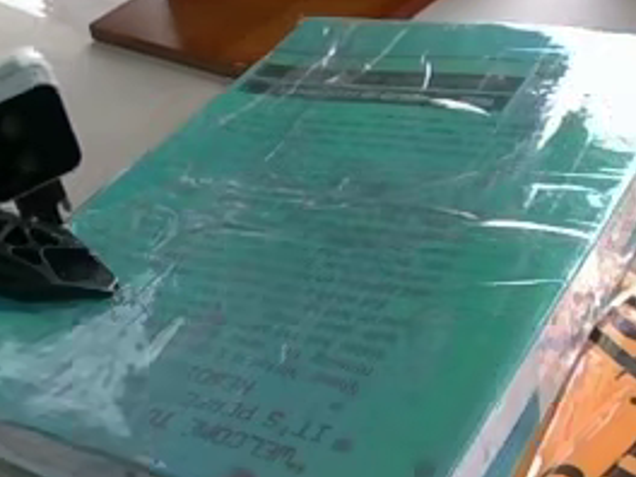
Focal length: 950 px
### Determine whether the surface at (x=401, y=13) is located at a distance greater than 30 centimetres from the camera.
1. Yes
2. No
1. Yes

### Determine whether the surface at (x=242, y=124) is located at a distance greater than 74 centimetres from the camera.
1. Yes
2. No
2. No

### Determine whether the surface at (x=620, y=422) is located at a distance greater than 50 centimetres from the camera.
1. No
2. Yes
1. No

